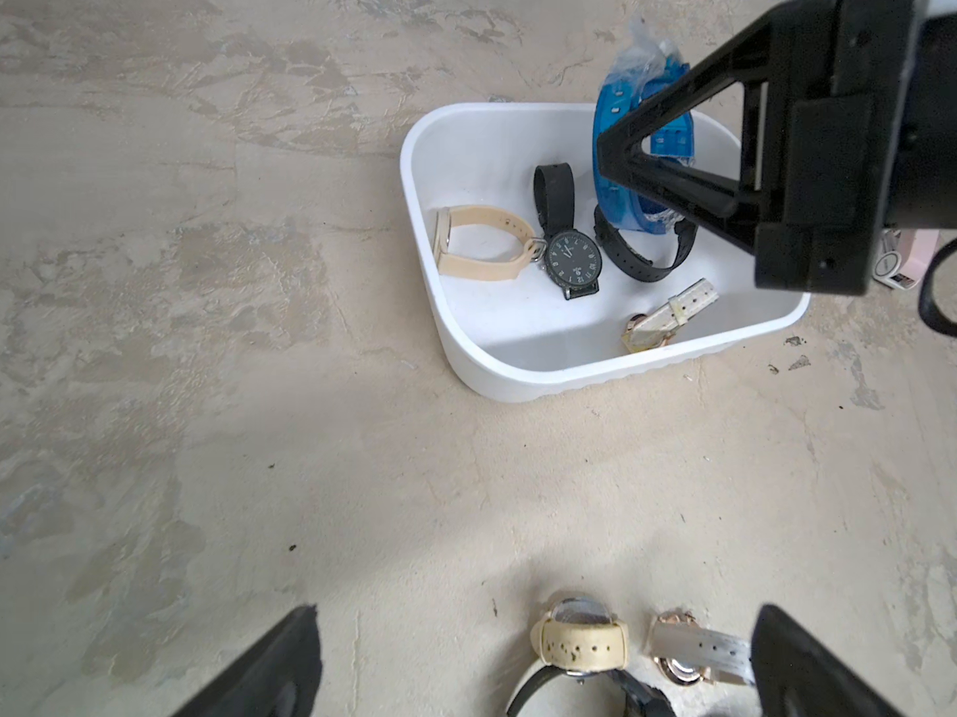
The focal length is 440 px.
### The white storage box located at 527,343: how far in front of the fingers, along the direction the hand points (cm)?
19.4 centimetres

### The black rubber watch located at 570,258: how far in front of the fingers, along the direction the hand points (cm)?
23.9 centimetres

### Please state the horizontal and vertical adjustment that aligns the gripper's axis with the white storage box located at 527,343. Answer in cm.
0.7 centimetres to the left; 2.1 centimetres down

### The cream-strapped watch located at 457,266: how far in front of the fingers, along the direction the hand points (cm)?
19.3 centimetres

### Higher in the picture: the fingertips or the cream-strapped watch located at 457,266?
The cream-strapped watch located at 457,266

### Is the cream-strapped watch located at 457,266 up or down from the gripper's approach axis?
Up

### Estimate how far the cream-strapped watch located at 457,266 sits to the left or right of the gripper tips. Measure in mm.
47 millimetres to the left

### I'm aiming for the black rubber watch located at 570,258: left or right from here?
Right

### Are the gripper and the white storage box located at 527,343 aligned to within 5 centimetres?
Yep

